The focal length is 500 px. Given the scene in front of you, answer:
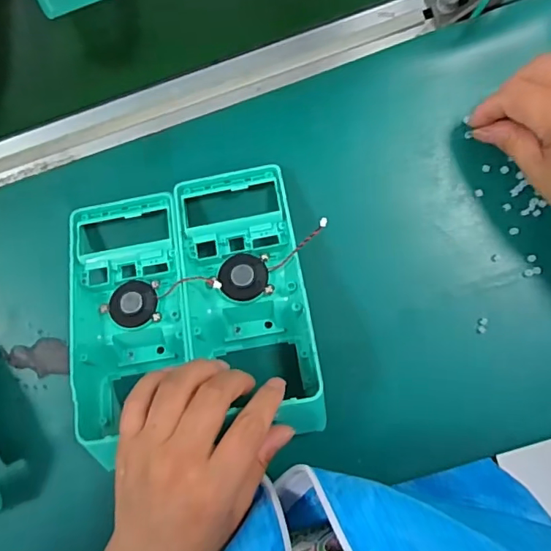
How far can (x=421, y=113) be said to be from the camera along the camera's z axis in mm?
376

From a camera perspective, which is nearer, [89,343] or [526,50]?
[89,343]

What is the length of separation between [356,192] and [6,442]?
12.94 inches

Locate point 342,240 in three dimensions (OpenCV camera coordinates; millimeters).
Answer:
(46, -24, 358)

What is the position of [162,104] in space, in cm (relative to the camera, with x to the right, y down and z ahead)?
(-8.8, -13.1, 37.9)

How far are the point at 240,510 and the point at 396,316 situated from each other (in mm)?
165

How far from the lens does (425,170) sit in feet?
1.20

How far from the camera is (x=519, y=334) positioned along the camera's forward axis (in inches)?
14.25

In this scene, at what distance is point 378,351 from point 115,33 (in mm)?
321

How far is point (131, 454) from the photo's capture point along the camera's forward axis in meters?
0.28

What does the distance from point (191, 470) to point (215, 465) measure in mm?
13

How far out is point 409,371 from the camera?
13.94 inches

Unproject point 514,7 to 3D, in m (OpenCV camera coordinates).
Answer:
(0.172, -0.195, 0.380)

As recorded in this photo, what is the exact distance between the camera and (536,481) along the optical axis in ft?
3.81

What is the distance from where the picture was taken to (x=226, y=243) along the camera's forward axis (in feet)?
1.16

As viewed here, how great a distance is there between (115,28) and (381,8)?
0.683 ft

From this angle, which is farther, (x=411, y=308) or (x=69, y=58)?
(x=69, y=58)

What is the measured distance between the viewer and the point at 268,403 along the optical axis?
28.8 centimetres

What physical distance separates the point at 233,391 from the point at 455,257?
18.7 centimetres

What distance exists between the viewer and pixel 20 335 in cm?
36.9
